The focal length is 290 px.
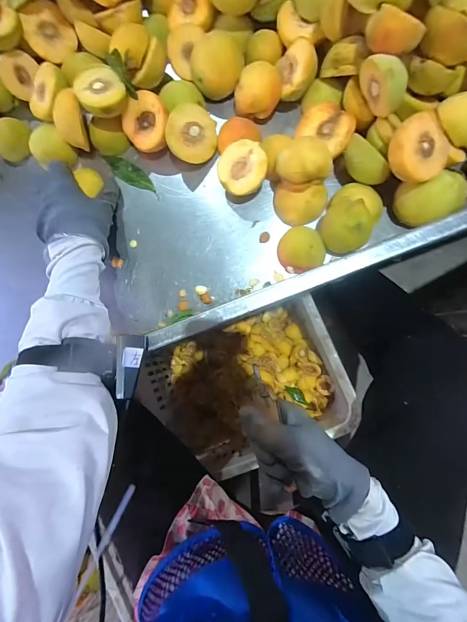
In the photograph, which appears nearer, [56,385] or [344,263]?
[56,385]

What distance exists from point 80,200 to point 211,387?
1.396 ft

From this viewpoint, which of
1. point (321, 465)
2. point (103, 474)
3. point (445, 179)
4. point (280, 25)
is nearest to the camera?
point (103, 474)

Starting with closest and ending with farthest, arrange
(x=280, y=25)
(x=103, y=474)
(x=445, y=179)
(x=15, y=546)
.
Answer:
(x=15, y=546)
(x=103, y=474)
(x=445, y=179)
(x=280, y=25)

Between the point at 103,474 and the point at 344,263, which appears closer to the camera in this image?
the point at 103,474

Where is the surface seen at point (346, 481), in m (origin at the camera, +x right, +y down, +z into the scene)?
(0.109, 0.164, 0.281)

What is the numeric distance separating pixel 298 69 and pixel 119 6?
266mm

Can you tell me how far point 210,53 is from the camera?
367 mm

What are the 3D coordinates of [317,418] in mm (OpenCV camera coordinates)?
(156, 199, 541)

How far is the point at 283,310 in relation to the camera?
24.90 inches

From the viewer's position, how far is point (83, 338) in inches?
11.39

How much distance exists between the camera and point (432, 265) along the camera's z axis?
72.9 cm

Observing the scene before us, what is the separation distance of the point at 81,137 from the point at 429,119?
41.7cm

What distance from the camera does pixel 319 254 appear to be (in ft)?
1.191

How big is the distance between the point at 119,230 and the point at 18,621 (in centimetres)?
38.4

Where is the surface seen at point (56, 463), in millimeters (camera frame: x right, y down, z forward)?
(-129, 112, 213)

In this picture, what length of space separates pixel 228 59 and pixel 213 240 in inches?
8.92

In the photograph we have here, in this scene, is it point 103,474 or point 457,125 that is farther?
point 457,125

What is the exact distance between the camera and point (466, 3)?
288mm

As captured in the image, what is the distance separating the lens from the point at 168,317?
401mm

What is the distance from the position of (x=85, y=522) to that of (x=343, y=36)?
54.8 cm

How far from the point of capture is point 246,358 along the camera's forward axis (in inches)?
23.49

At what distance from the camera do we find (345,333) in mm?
733
